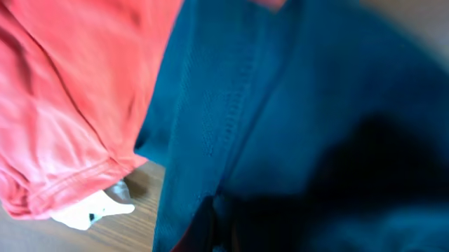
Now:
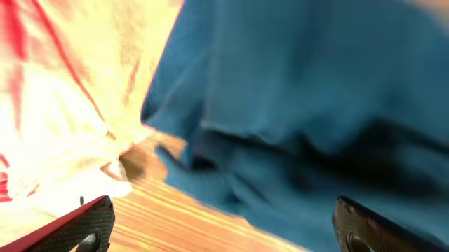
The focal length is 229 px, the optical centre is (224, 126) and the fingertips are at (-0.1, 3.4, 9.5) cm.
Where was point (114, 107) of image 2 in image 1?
[114, 136]
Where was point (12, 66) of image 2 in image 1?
[26, 103]
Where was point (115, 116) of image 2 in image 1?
[115, 144]
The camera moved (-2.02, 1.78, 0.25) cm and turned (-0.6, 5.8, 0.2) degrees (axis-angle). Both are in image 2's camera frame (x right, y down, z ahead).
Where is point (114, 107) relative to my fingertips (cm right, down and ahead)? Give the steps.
In image 1: (114, 136)
Lens distortion: small
Corrected for the turn = (114, 136) rotated by (0.6, -5.8, -0.2) degrees = (84, 135)
Disparity in x = 84 - 114 = -30 px
Pixels from centre = 84 - 224 = -140 px
Depth = (focal length * move right - pixels from centre * move ahead) / disparity = (229 * (-2.02) - (-140) * 0.25) / (-30) = (-462.58 - (-35)) / (-30) = -427.58 / (-30) = 14.3 cm
Right of the camera = (x - centre x) * depth / focal length = (114 - 224) * 14.3 / 229 = -6.9 cm
Down from the camera = (y - centre y) * depth / focal length = (107 - 126) * 14.3 / 229 = -1.2 cm
Offset = (right, down, depth) - fingertips = (-6.9, -1.2, 14.3) - (-0.1, 3.4, 9.5) = (-6.8, -4.6, 4.8) cm
Would the fingertips close on that exact spot? no
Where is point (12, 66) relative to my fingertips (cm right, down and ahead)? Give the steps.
In image 1: (26, 103)
Lens distortion: small
Corrected for the turn = (26, 103) rotated by (0.6, -5.8, -0.2) degrees = (-19, 99)
Disparity in y = 99 - 66 = 33 px
Pixels from centre = 99 - 126 = -27 px
Depth = (focal length * move down - pixels from centre * move ahead) / disparity = (229 * 1.78 - (-27) * 0.25) / 33 = (407.62 - (-6.75)) / 33 = 414.37 / 33 = 12.6 cm
Right of the camera: about -11.9 cm
Down from the camera: about -3.4 cm
Offset = (right, down, depth) - fingertips = (-11.9, -3.4, 12.6) - (-0.1, 3.4, 9.5) = (-11.8, -6.8, 3.1) cm
Would the fingertips close on that exact spot? no
